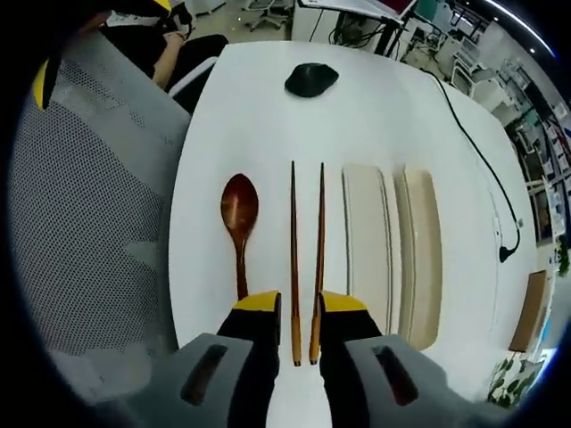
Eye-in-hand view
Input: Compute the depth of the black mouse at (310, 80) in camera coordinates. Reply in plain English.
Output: Approximately 23.5 cm.
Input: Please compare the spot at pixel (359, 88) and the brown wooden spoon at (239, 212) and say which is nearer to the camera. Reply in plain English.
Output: The brown wooden spoon at (239, 212), I think.
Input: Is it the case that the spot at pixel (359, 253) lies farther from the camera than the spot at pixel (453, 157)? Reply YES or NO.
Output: NO
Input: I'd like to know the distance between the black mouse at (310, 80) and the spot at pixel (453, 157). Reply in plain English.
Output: It's about 30.0 cm.
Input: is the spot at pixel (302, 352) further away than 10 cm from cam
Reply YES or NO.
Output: YES
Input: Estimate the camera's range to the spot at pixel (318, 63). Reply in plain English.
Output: 24.7 cm.
